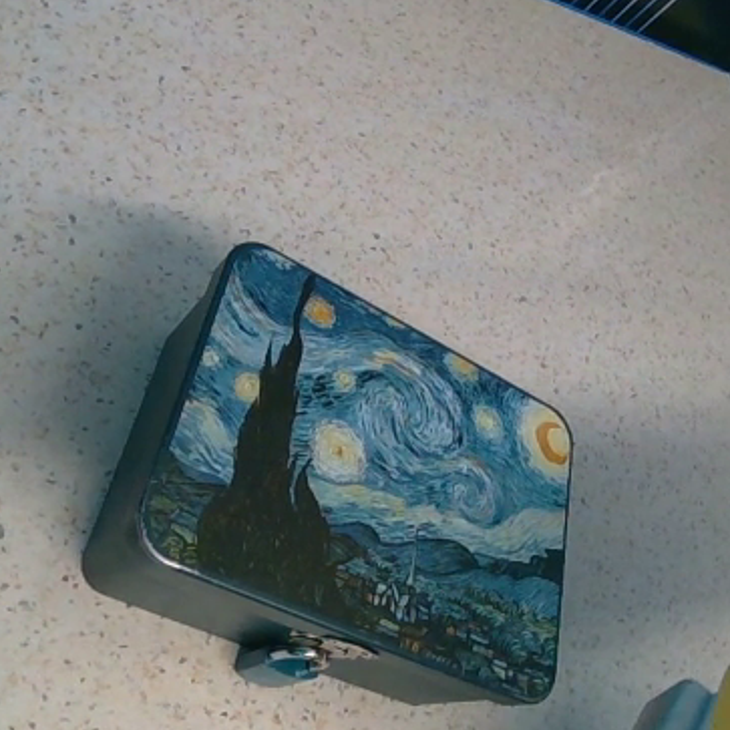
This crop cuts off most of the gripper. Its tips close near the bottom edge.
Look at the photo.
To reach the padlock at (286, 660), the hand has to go left.
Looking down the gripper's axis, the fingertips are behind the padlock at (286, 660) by 6 inches.
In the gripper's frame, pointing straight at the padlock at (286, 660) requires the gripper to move down.
